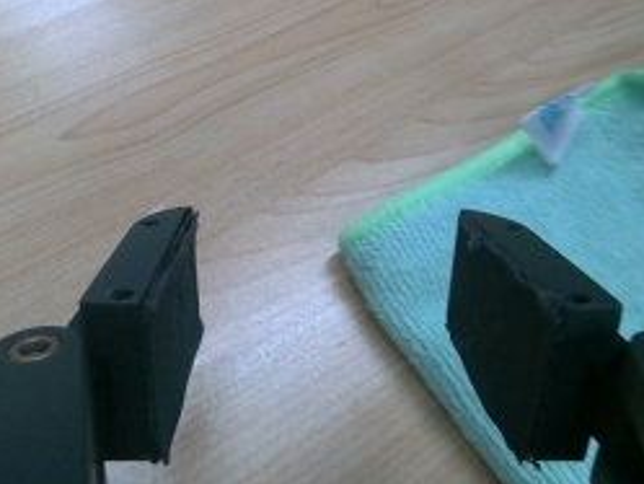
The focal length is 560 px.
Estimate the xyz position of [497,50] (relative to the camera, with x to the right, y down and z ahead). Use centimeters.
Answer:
(6.4, -7.0, 21.2)

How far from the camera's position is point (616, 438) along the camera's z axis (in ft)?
0.242

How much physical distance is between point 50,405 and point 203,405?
7.7 centimetres

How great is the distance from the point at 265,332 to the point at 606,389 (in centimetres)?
8.6

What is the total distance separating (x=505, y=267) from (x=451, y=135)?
11.0 centimetres

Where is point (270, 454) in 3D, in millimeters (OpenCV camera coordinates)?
(-12, 50, 131)

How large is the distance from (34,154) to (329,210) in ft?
0.289

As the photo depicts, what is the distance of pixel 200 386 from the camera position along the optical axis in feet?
0.444

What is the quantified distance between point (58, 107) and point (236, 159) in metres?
0.058

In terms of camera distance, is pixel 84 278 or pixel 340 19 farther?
pixel 340 19

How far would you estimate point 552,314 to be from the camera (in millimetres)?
76

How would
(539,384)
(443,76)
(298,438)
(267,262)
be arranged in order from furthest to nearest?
(443,76) → (267,262) → (298,438) → (539,384)

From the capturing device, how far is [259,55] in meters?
0.192

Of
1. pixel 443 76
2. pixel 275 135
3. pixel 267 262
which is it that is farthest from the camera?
pixel 443 76

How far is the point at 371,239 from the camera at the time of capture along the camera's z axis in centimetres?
14.9

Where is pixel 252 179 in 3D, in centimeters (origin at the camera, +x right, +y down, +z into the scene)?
(-2.1, -1.8, 16.7)

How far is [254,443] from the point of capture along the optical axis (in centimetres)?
13.1

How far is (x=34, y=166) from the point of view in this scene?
15.7 cm

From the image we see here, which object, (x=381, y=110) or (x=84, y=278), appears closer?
(x=84, y=278)

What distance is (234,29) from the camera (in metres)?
0.196

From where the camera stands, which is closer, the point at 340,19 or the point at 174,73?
the point at 174,73

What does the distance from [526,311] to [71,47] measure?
0.548 feet

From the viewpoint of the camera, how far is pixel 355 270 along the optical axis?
0.492 ft
